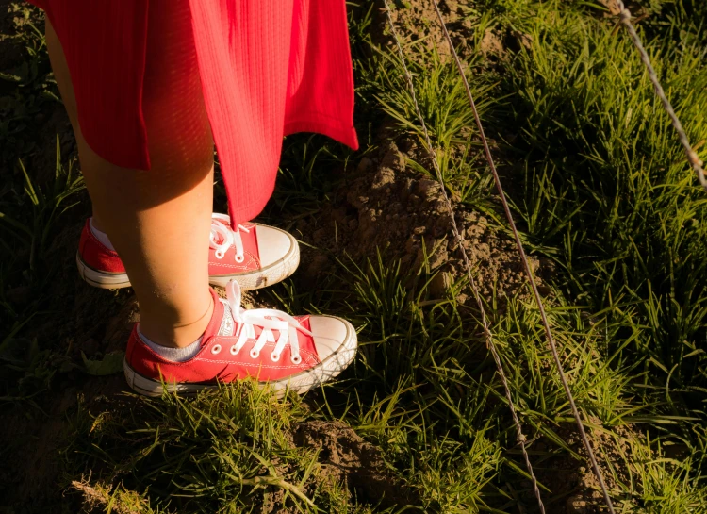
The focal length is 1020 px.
In the real world, how long is the red canvas shoe near 249,352?
It comes to about 10.0 inches.

Give the 3D distance separating the white rubber sole near 275,386 and the white rubber toe cap near 329,334.
Looks like 3.3 inches.

Give me the depth of the red canvas shoe near 249,352.
Somewhere near 43.5 inches.

If you stretched a string from the white ankle sock near 172,351 straight to the red canvas shoe near 249,352, how long would it be?
3.6 inches or so.

